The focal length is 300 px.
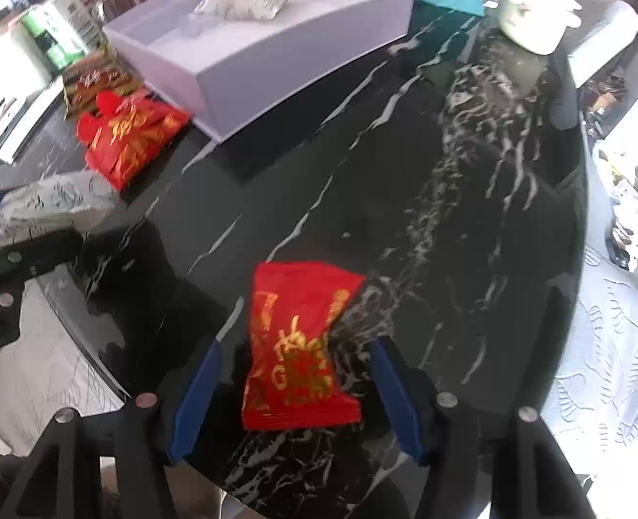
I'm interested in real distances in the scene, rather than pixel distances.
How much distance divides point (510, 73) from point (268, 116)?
263mm

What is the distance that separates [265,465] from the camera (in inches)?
4.70

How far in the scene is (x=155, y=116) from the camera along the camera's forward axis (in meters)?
0.17

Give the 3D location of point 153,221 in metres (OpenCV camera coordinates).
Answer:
(-0.102, -0.024, 0.162)

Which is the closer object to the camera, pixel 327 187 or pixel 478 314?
pixel 478 314

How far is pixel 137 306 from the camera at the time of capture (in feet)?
0.47

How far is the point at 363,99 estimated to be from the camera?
7.62 inches

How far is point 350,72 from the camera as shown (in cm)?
20.5

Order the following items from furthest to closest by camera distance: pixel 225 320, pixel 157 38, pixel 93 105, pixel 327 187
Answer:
pixel 157 38, pixel 93 105, pixel 327 187, pixel 225 320

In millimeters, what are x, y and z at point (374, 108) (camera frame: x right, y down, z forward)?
(41, -107, 190)

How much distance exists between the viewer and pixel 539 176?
0.18 meters

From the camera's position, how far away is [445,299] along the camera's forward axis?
0.483ft

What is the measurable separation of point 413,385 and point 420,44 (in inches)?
11.73

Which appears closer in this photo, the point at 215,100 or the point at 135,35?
the point at 215,100

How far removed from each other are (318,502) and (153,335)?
125 millimetres

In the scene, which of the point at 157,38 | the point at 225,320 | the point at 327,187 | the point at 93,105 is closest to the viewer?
the point at 225,320

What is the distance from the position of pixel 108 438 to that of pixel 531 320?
8.09 inches

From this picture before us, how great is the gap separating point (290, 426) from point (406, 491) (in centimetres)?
7.5

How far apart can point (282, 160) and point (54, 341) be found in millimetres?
589

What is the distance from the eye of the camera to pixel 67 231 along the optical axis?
4.32 inches

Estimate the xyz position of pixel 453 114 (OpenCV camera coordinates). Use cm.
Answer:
(10.6, -11.1, 19.2)

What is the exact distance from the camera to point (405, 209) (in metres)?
0.16

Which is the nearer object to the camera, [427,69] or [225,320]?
[225,320]
